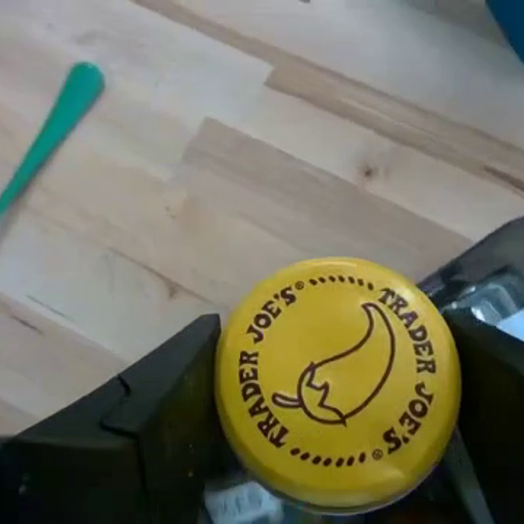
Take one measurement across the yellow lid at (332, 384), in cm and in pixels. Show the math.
Actual span ≈ 4.6 cm
Endpoints: (217, 384), (459, 384)
Span in pixels = 459 - 217 = 242 px
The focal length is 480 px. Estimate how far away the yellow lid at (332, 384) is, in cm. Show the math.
Distance from the camera = focal length × actual span / span in pixels = 480 × 4.6 / 242 = 9.1 cm
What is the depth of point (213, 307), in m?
0.241
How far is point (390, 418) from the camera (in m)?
0.088
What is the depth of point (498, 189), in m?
0.253
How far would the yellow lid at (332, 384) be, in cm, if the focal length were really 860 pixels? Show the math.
Distance from the camera = focal length × actual span / span in pixels = 860 × 4.6 / 242 = 16.3 cm
